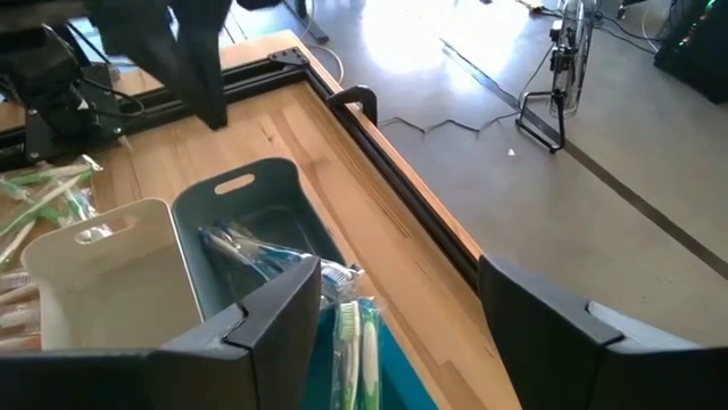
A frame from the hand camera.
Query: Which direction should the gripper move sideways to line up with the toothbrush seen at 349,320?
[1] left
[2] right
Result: [1]
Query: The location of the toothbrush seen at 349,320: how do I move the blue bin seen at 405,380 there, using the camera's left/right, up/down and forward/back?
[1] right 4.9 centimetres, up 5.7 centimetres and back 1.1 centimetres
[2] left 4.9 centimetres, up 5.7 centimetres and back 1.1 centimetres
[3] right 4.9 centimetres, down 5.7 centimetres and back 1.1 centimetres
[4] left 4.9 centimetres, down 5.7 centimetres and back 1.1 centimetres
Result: [2]
